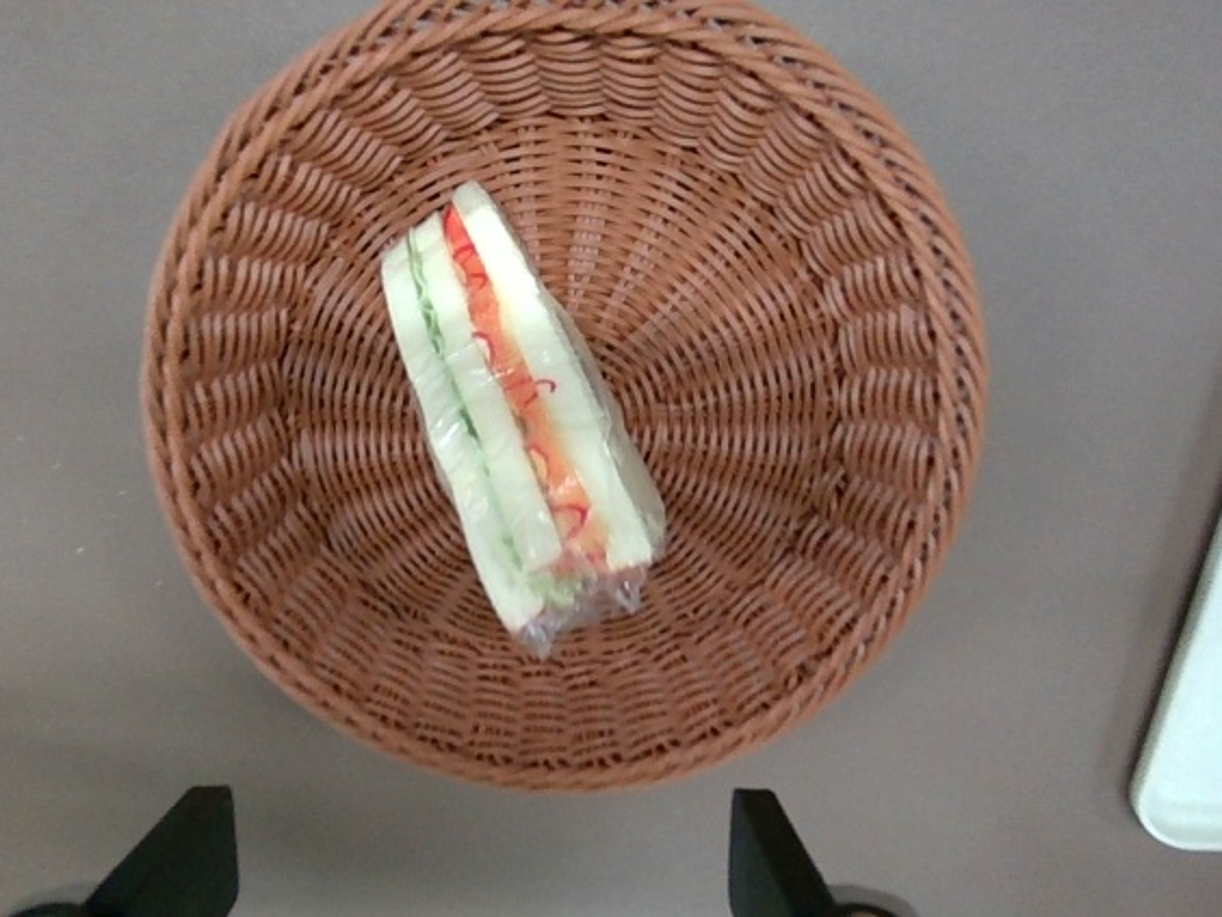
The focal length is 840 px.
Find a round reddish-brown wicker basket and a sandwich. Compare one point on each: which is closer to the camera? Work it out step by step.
Round reddish-brown wicker basket: pixel (804, 328), depth ≈ 31.7 cm
Sandwich: pixel (514, 425), depth ≈ 24.7 cm
Comparison: 24.7 < 31.7
Closer to the camera: sandwich
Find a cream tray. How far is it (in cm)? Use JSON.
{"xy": [1194, 735], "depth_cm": 39.4}
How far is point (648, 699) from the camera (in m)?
0.357
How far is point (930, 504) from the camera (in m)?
0.296
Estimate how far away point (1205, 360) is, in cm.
33.3
